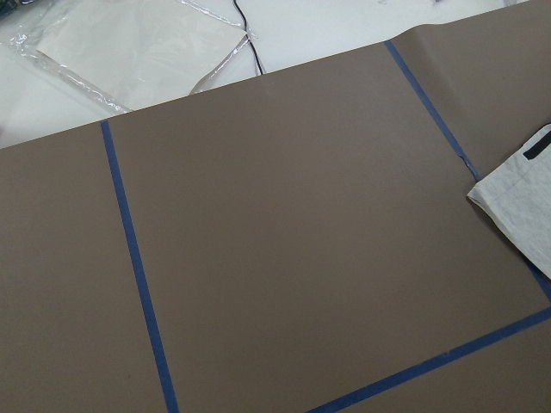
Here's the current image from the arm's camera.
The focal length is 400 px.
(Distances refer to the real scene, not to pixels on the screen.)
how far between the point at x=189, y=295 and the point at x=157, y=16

53.3 cm

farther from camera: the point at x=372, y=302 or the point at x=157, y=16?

the point at x=157, y=16

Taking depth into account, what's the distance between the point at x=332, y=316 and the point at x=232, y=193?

17.7 cm

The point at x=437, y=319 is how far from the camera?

41.0 cm

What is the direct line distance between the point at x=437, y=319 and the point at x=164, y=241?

30.0 cm

